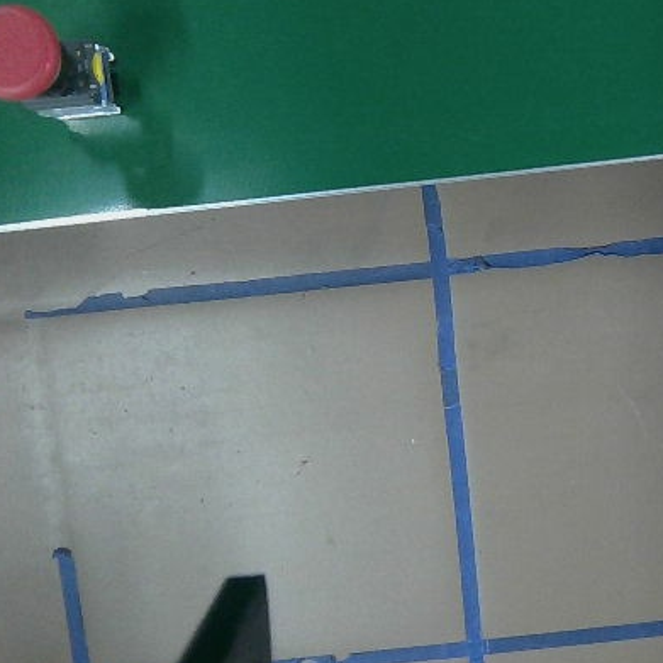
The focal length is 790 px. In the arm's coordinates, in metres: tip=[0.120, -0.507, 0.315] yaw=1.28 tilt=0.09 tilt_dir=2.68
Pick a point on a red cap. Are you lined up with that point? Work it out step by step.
Red cap: pixel (12, 48)
Going straight down, the gripper lands at: (458, 386)
Gap right in the image ≈ -0.188 m
Gap up in the image ≈ 0.166 m
Image right, in the arm's axes = (cos(yaw), sin(yaw)) = (cos(1.28), sin(1.28)) = (0.287, 0.958)
Image up, in the arm's axes = (-sin(yaw), cos(yaw)) = (-0.958, 0.287)
Move = gap right × image right + gap up × image up = -0.188 × (0.287, 0.958) + 0.166 × (-0.958, 0.287) = (-0.213, -0.132) m
Target = tip + move = (0.120, -0.507) + (-0.213, -0.132) = (-0.093, -0.639) m
Length of the move = √((-0.213)² + (-0.132)²) = 0.251 m
Lined up (within 0.02 m)? 0.251 ≥ 0.02, so no
